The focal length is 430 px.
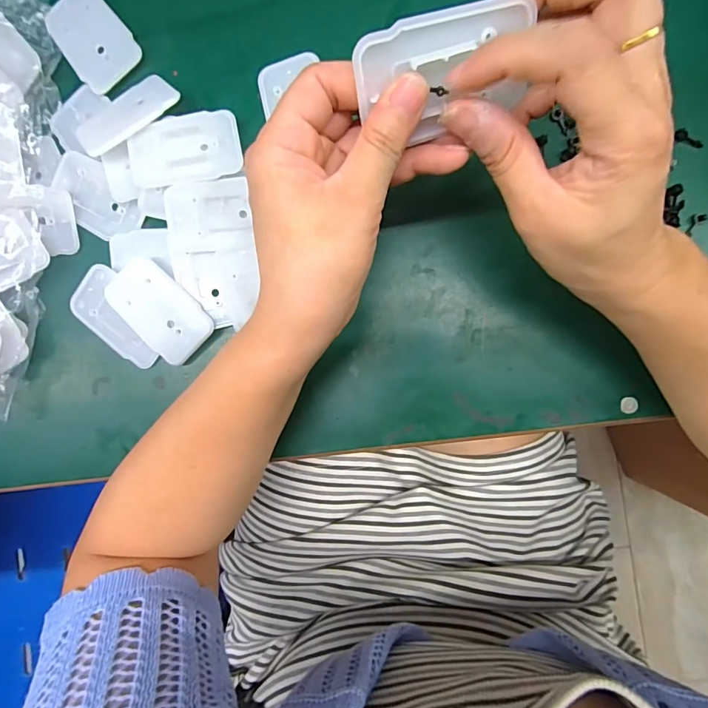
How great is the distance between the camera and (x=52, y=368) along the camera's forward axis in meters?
0.30

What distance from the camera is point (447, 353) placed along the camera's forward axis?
0.28 meters

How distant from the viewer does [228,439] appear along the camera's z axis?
0.685 feet

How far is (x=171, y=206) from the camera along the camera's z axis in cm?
26.3

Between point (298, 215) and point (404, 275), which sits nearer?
point (298, 215)

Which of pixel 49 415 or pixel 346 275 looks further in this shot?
pixel 49 415

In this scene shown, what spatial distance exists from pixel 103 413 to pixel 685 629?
1.27 metres

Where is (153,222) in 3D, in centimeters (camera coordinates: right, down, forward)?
(-13.8, -9.1, 28.8)

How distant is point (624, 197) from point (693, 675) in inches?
50.43

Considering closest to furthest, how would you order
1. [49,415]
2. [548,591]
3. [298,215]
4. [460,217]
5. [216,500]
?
1. [298,215]
2. [216,500]
3. [460,217]
4. [49,415]
5. [548,591]

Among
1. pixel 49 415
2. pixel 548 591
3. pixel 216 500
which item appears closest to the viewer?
pixel 216 500

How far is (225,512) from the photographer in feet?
0.79

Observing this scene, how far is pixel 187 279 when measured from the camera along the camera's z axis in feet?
0.90

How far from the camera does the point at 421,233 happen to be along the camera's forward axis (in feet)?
0.90

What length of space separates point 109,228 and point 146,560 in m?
0.21

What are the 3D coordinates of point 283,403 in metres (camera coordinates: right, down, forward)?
(-0.035, 0.024, 0.208)

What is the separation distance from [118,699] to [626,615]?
1180 millimetres

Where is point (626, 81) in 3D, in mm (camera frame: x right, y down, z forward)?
(91, -92, 147)

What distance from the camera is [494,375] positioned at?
10.71 inches

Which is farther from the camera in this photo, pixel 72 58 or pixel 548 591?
pixel 548 591

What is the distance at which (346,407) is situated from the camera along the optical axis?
282 mm

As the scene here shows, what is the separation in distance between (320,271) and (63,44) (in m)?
0.28

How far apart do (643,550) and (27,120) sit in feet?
4.20
